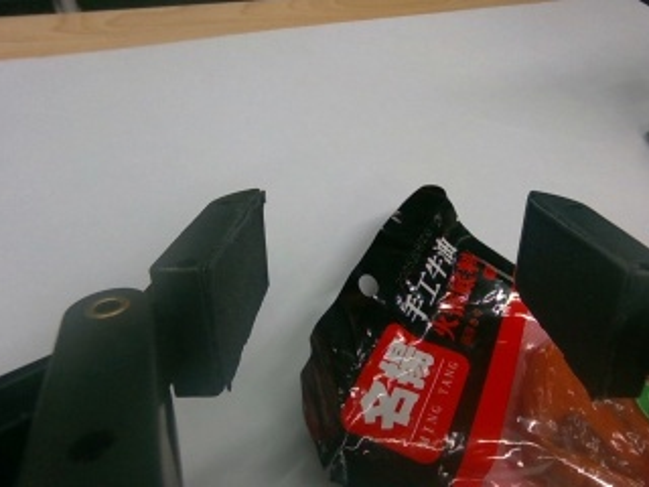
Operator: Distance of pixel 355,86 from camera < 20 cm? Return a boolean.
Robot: false
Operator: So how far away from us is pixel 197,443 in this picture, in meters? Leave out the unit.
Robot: 0.129
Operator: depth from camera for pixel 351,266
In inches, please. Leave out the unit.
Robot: 7.1
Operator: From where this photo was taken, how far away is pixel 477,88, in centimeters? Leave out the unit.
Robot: 29.2
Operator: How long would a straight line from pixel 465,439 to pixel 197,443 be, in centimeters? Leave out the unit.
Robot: 7.8
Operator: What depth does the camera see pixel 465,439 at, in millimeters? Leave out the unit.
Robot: 126
